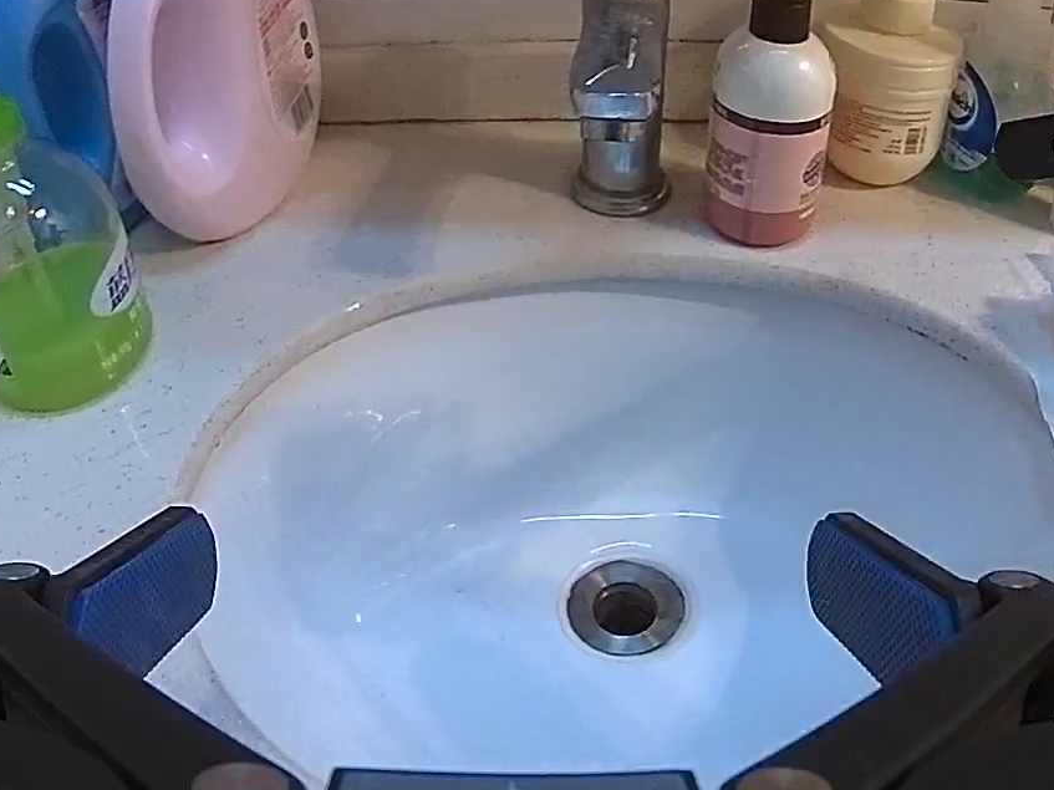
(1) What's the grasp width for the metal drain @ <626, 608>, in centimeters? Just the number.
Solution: 6.4
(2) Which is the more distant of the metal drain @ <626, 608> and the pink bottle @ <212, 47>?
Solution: metal drain
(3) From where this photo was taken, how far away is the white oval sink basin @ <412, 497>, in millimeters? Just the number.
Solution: 460
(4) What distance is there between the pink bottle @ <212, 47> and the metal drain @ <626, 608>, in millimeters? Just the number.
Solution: 353
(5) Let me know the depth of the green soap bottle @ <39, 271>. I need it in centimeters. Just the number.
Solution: 33.8
